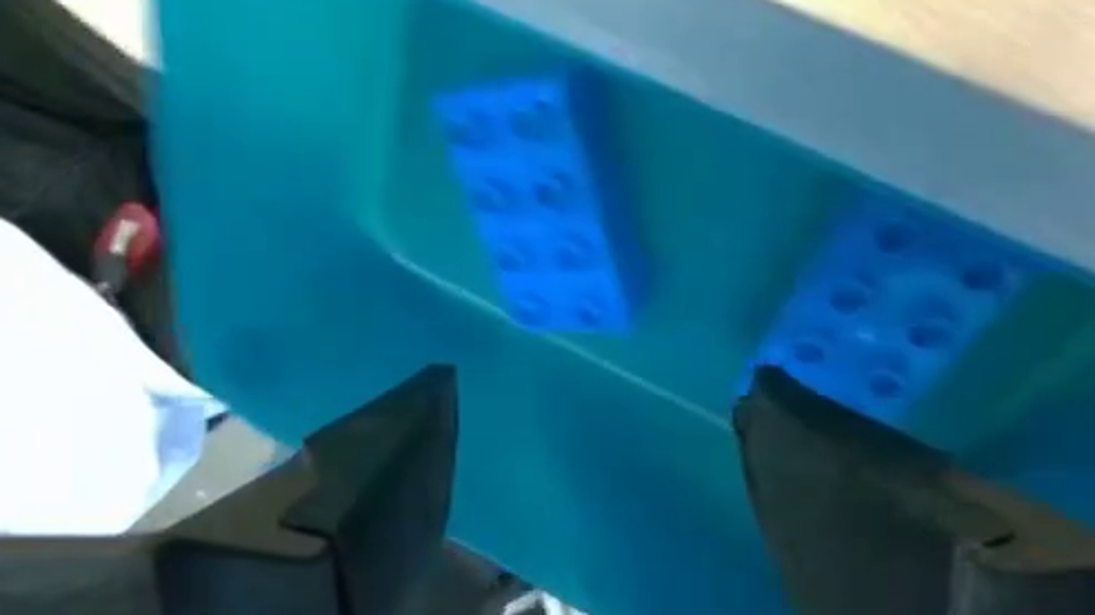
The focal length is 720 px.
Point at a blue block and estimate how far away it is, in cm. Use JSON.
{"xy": [520, 127], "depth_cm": 15.6}
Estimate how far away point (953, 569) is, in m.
0.06
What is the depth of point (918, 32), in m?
0.13
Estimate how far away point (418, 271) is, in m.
0.22
